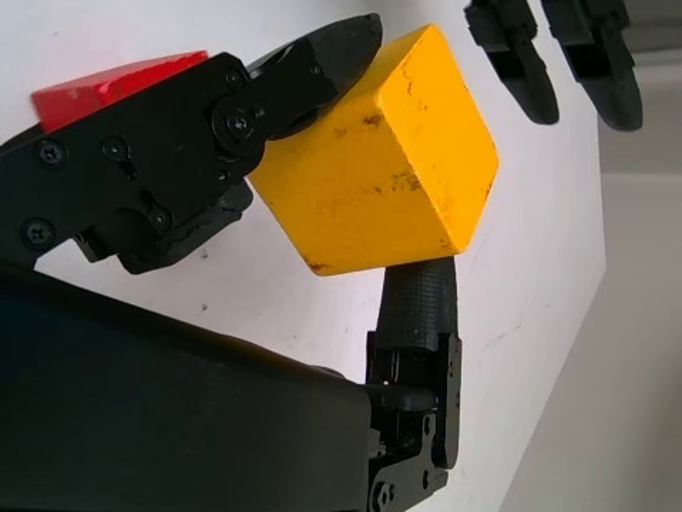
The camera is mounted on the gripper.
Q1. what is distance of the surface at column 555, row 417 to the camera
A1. 30.3 in

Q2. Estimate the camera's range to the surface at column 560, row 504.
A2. 28.4 in

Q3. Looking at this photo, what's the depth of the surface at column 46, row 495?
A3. 2.1 in

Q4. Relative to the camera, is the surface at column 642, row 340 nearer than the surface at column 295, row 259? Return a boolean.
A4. False

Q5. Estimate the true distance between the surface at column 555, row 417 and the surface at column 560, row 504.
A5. 4.3 in

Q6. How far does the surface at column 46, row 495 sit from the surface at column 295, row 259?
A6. 10.5 in

